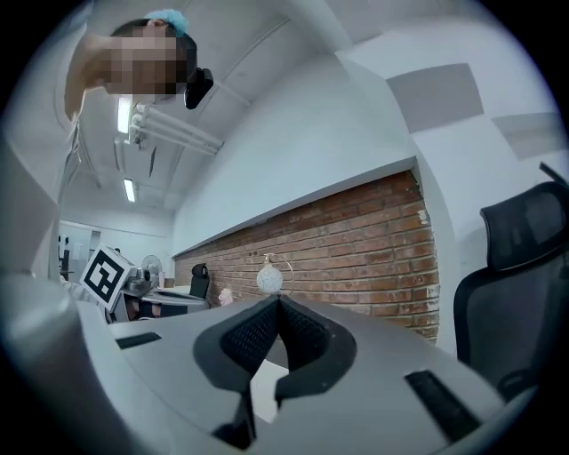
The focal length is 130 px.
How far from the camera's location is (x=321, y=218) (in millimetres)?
720

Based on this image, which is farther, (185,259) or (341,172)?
(185,259)

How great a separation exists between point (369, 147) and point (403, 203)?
0.28m

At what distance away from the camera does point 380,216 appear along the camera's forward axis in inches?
20.70

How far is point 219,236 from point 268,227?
67.4 cm

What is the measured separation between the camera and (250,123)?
1.21 meters

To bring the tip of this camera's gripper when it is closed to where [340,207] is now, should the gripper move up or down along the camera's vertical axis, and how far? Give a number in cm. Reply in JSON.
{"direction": "up", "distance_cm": 17.1}

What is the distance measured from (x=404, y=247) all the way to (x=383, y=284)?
18.2 cm

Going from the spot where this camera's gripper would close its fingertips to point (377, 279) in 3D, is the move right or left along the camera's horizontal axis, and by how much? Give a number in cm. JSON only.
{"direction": "right", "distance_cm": 42.4}

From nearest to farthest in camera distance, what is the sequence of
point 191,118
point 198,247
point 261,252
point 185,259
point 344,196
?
point 344,196 < point 261,252 < point 191,118 < point 198,247 < point 185,259

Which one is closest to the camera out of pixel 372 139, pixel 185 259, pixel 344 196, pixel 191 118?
pixel 372 139

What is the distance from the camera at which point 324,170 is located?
0.59 meters

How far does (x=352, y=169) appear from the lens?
502 millimetres

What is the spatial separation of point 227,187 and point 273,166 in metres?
0.64

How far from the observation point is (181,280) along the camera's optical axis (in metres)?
2.73

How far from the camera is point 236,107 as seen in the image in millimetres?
1339

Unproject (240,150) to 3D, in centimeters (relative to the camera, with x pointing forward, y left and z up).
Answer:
(121.0, 41.8, 80.6)

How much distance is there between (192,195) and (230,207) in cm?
180.9

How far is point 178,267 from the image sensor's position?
10.395 feet

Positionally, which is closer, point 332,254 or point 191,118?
point 332,254

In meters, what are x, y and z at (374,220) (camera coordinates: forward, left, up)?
(0.539, -0.422, 0.043)

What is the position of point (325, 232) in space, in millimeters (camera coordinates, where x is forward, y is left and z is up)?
(690, -233, -12)

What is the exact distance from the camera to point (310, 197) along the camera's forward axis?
0.67 m

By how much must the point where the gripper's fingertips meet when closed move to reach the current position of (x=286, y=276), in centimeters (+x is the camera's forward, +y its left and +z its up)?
(70.5, -3.7, -23.8)

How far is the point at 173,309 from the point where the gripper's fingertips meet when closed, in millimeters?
158

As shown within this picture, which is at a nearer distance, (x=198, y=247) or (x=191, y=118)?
(x=191, y=118)

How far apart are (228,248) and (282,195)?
0.90 m
